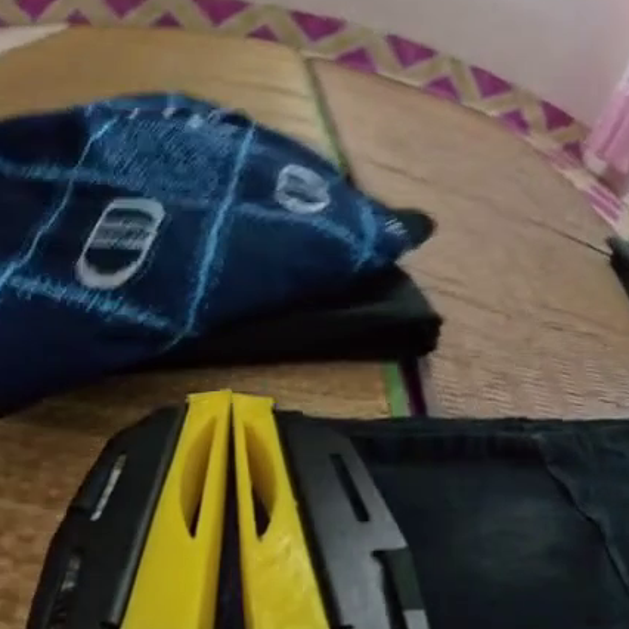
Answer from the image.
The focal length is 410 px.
(1) Is the spot at <389, 95> more than 2.7 m from where the picture was taken? Yes or no?
Solution: no
(2) what is the distance from camera to the spot at <510, 417> minus the distance to the spot at <411, 430>
Report lengths in m. Reply in plain English.
Solution: The spot at <510, 417> sits 0.076 m further back.
(3) What distance separates the spot at <251, 64> from the camera, in m? Reply in plain English.
Solution: Its depth is about 1.175 m.
(4) Is the spot at <597, 366> at a shallower depth than the spot at <524, 601>? Yes or no?
Solution: no
(5) How far off is the spot at <247, 198> from whoever took this picture, in m? Reply in plain English.
Solution: The spot at <247, 198> sits about 0.327 m away.
(6) Please give distance of the spot at <389, 95> from the spot at <510, 417>. Report lengths in m. Reply in plain English.
Solution: It's about 1.301 m.
